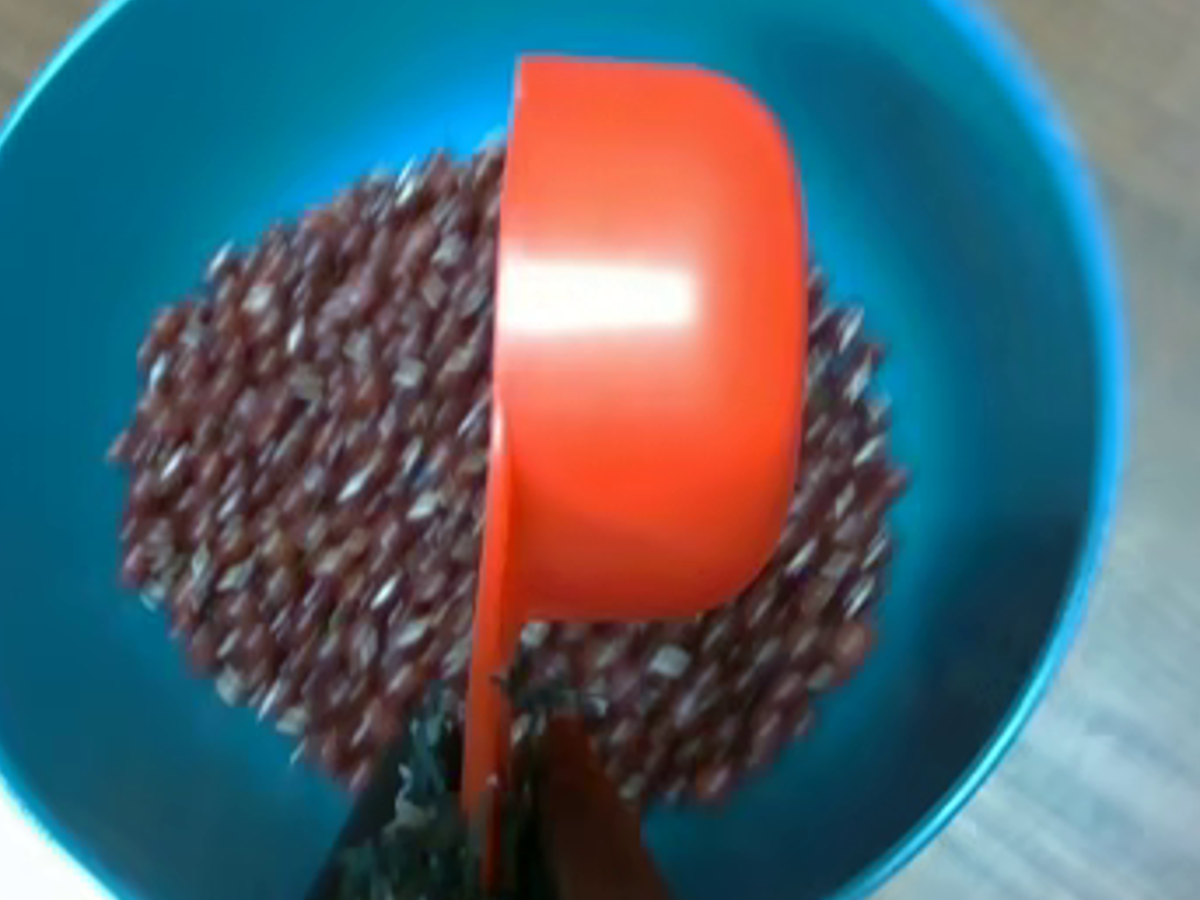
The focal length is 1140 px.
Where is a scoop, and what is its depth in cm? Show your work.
Location: (648, 351)
Opposite edges: (491, 438), (791, 459)
Span in pixels = √((791 − 491)² + (459 − 438)²) = 301 px
True span ≈ 2.8 cm
Depth = focal length × true span / span in pixels = 1140 × 2.8 / 301 = 10.6 cm
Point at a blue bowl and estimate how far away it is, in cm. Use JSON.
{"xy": [306, 43], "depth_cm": 20.3}
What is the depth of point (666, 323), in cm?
10.1
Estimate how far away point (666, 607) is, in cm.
11.5
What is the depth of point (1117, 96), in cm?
25.8
